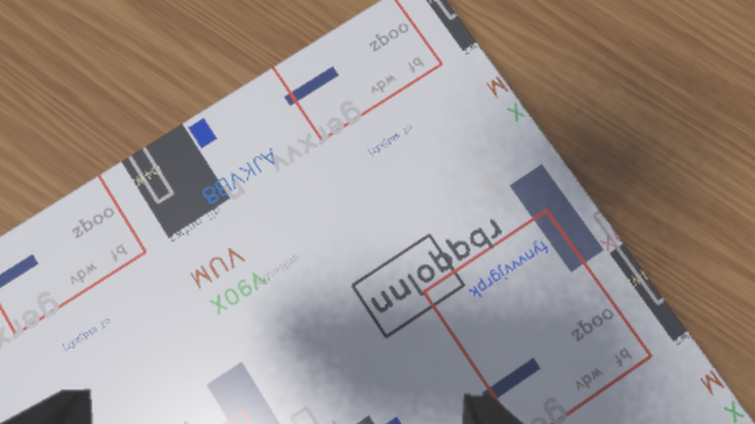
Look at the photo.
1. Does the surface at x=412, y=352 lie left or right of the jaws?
Going by the photo, right.
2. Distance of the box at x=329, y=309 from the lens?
0.26 meters, roughly.
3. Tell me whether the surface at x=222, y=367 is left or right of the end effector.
left
